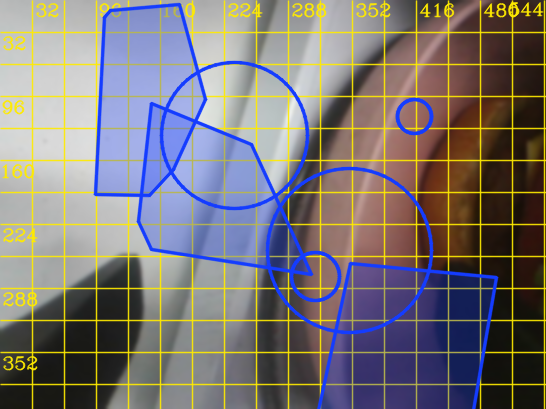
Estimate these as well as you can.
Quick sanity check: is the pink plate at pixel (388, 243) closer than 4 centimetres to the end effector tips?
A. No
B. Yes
A
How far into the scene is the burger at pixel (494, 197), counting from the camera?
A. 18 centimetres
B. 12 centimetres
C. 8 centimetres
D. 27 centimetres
A
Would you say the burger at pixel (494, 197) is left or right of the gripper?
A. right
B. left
A
